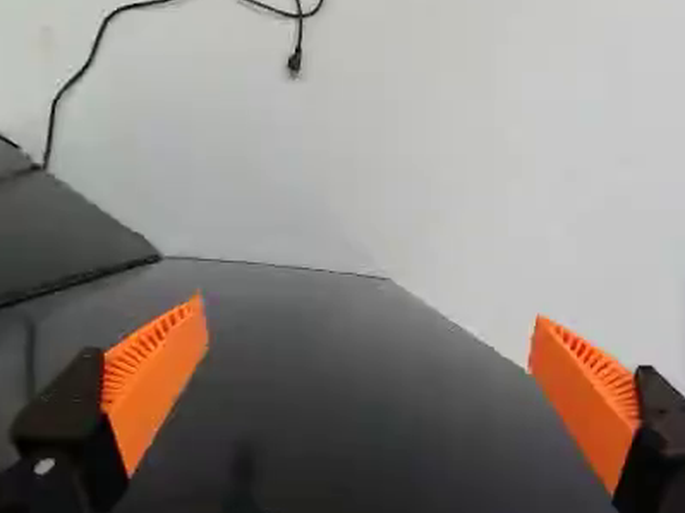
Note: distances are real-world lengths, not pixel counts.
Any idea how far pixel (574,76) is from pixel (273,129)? 722 millimetres
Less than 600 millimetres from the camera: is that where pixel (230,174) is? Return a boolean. false
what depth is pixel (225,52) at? 844 millimetres
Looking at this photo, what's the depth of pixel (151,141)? 849 millimetres
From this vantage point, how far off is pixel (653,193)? 969 millimetres
